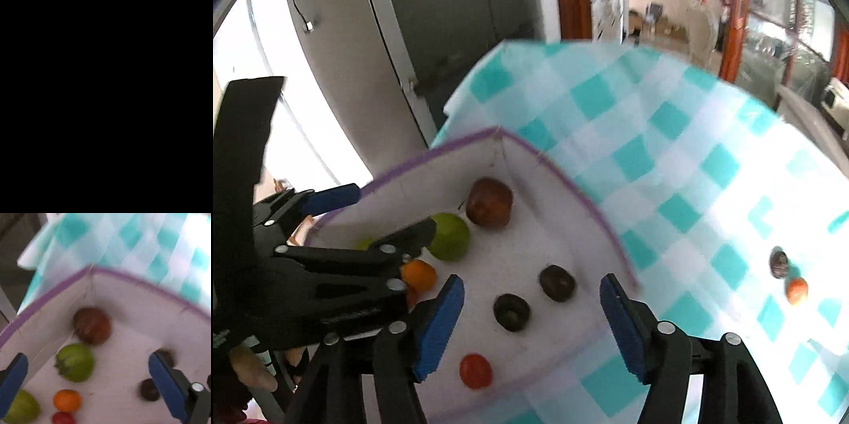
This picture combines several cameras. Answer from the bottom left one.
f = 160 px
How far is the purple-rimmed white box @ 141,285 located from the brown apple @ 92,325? 9.3 cm
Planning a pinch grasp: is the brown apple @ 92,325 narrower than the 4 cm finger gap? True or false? false
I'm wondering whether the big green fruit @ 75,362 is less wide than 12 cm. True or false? true
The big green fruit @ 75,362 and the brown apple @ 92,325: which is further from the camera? the brown apple
